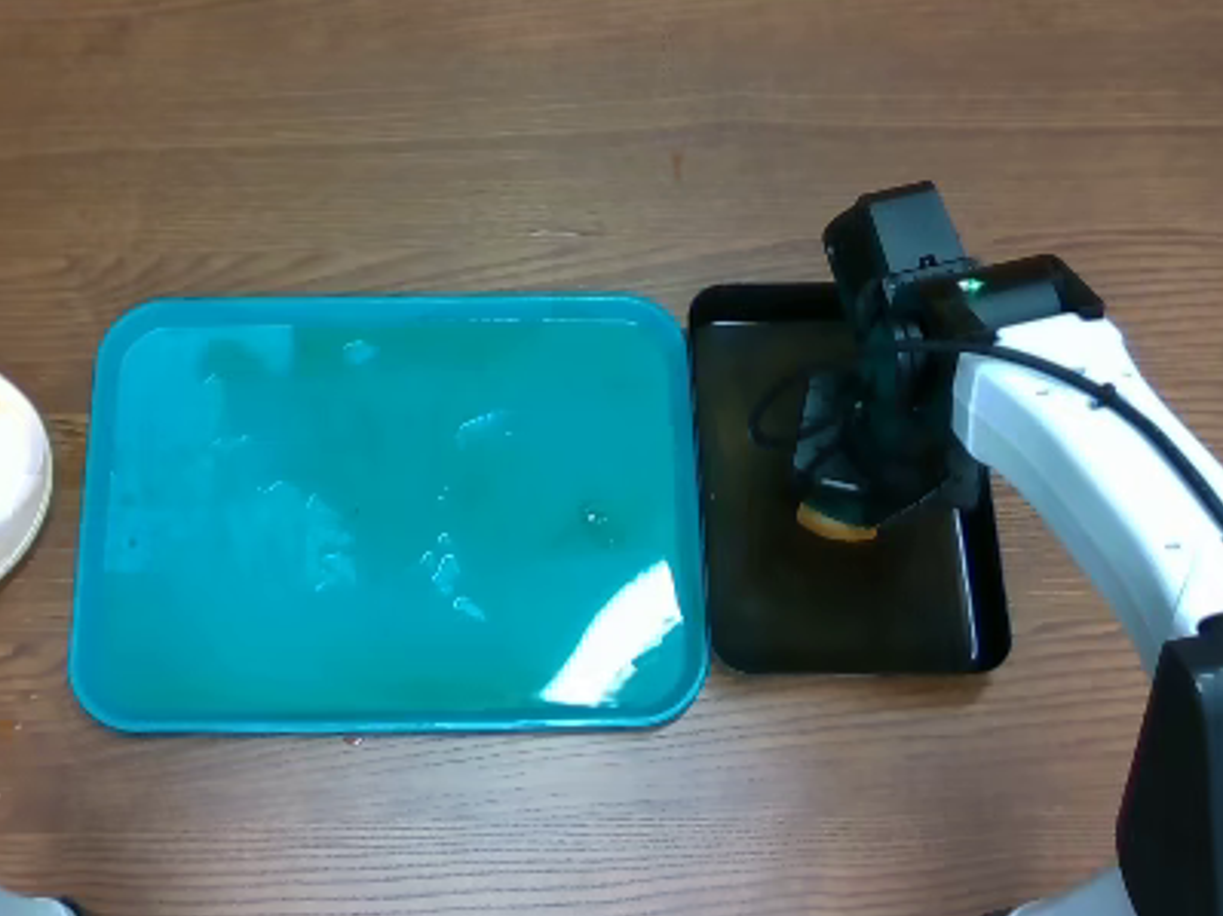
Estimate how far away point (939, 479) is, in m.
0.769
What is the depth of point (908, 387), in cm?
62.8
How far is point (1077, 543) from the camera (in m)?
0.537
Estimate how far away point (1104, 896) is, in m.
0.569
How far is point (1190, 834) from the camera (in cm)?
44.9
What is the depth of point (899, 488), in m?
0.764
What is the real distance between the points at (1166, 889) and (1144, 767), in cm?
4.3
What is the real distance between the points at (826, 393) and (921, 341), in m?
0.178
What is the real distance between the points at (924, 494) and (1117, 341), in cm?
20.8
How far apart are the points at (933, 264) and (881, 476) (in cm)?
13.2
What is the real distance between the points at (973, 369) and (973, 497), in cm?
20.5
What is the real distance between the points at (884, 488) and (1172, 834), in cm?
32.5
